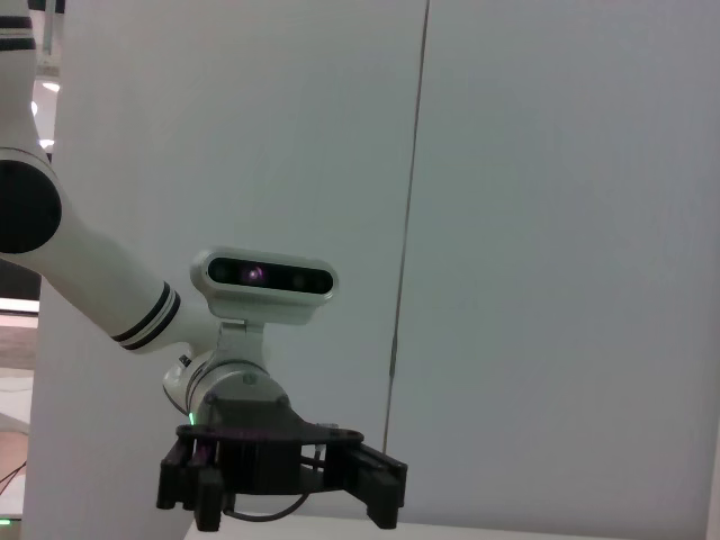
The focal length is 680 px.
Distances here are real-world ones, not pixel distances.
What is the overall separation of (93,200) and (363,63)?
1.088ft

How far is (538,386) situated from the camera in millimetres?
789

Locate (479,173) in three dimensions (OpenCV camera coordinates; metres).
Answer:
(0.128, -0.112, 0.777)

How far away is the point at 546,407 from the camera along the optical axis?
789 mm

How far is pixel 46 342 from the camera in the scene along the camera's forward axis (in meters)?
0.719

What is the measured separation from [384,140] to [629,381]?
39.5cm

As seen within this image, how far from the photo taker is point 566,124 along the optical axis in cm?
78.3

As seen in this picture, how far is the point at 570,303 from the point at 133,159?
0.515 metres

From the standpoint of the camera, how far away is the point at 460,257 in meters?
0.776

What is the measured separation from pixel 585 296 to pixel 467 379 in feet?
0.546

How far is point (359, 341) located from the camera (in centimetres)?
77.0

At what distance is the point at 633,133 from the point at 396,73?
0.280m

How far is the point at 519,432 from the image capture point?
78.8 centimetres

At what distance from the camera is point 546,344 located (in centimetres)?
78.8

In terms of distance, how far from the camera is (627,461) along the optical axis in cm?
79.1

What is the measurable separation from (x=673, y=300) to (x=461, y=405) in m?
0.270

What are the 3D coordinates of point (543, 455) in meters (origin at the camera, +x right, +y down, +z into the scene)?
(0.203, 0.211, 0.789)

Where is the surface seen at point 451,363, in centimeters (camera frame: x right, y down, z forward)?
(9.6, 10.6, 78.1)
